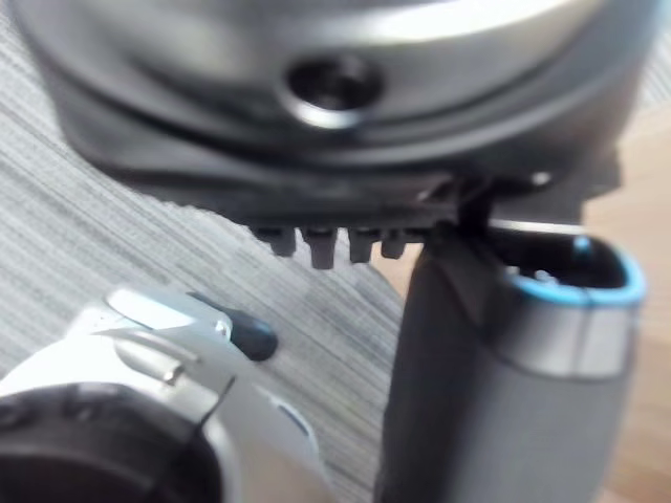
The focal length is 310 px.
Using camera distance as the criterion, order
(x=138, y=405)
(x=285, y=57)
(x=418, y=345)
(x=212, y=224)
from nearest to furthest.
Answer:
(x=285, y=57) → (x=418, y=345) → (x=138, y=405) → (x=212, y=224)

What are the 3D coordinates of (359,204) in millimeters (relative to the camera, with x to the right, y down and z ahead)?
(2, -14, 65)

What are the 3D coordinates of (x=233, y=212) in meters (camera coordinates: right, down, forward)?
(-0.027, -0.014, 0.070)

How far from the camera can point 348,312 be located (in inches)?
24.50

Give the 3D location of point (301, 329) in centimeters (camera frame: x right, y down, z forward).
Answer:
(-9.5, 10.8, 59.0)

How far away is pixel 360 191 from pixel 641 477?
0.598m

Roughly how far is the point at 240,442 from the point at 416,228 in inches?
3.66

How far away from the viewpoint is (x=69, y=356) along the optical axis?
105 mm

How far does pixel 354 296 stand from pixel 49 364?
0.540 metres

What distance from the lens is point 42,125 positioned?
1.581 feet

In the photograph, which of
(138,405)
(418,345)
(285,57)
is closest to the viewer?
(285,57)

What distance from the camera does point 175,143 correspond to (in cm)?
5.0

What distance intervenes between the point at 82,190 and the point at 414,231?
0.613 meters

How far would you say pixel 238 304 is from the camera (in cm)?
55.9

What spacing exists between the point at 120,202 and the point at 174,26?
1.954ft

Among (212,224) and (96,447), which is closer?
(96,447)

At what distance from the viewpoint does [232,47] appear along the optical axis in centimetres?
4.3

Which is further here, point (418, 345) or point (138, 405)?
point (138, 405)

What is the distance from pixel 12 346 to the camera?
0.451 meters

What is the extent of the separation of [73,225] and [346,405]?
0.555m

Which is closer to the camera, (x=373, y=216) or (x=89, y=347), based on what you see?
(x=373, y=216)

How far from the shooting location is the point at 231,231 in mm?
565

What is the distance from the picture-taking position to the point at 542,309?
4.5 centimetres
